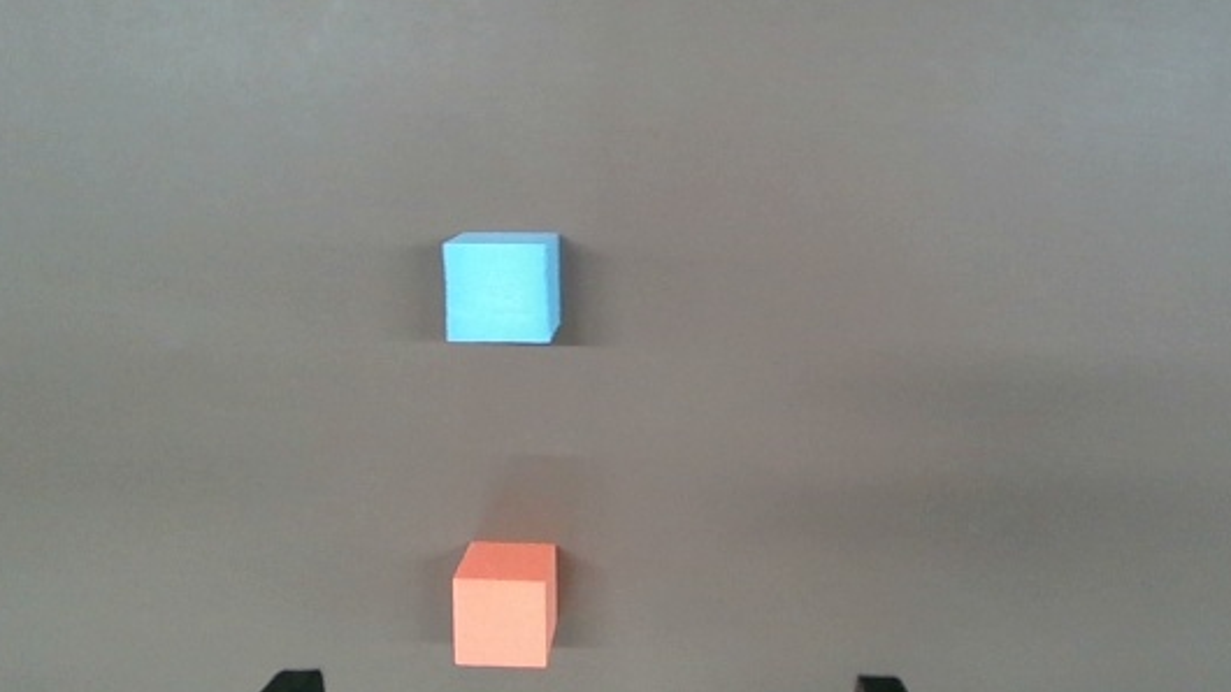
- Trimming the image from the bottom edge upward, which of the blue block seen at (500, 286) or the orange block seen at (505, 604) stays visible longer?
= the blue block
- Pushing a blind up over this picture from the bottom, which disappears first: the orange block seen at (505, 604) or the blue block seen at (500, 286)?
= the orange block
